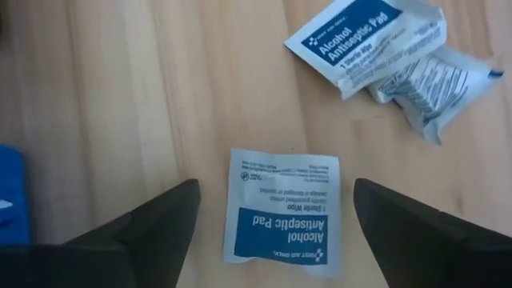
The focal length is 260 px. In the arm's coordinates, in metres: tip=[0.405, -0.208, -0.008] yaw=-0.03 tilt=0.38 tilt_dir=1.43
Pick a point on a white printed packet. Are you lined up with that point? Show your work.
White printed packet: at (283, 214)
Going straight down, the gripper lands at: (280, 189)
Error right in the image ≈ 0.000 m
Error up in the image ≈ -0.010 m
Image right, in the arm's axes = (cos(yaw), sin(yaw)) = (cos(-0.03), sin(-0.03)) = (1.000, -0.030)
Image up, in the arm's axes = (-sin(yaw), cos(yaw)) = (0.030, 1.000)
Move = error right × image right + error up × image up = 0.000 × (1.000, -0.030) + (-0.010) × (0.030, 1.000) = (0.000, -0.010) m
Target = tip + move = (0.405, -0.208) + (0.000, -0.010) = (0.405, -0.218) m
Length of the move = √(0.000² + (-0.010)²) = 0.010 m
Lined up (within 0.02 m)? 0.010 < 0.02, so yes
